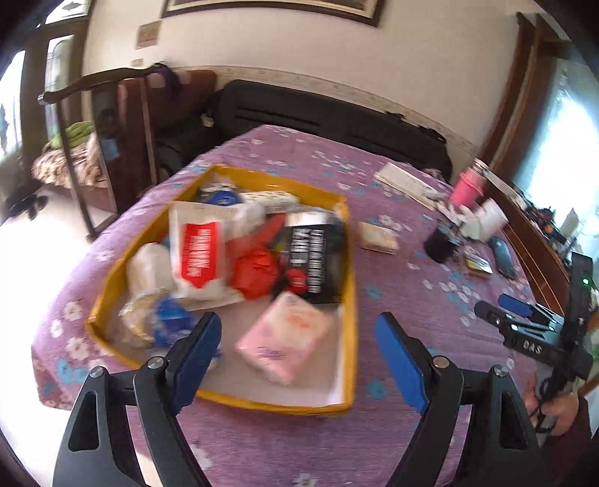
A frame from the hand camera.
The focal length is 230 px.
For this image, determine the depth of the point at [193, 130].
1245 mm
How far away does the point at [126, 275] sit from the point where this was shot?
183 mm
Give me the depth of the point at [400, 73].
1242 mm
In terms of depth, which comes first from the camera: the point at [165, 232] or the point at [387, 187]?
the point at [165, 232]
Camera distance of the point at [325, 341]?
216 mm
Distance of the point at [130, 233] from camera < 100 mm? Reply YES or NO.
NO
